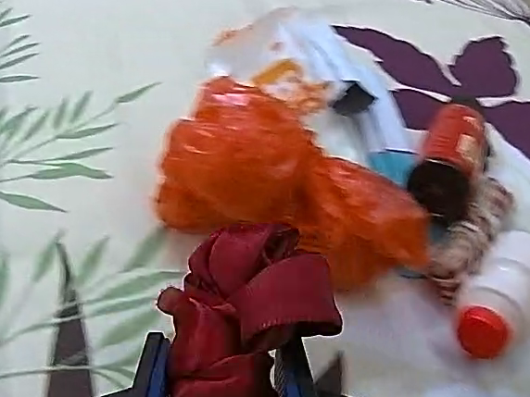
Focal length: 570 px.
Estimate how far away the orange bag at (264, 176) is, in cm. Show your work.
Real span ≈ 7.6 cm
Endpoints: (167, 140), (426, 236)
Span in the image = √((426 − 167)² + (236 − 140)²) = 276 px
Depth = focal length × real span / span in the image = 570 × 7.6 / 276 = 15.7 cm
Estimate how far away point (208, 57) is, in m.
0.248
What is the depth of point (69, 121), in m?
0.216
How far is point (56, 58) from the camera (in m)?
0.246
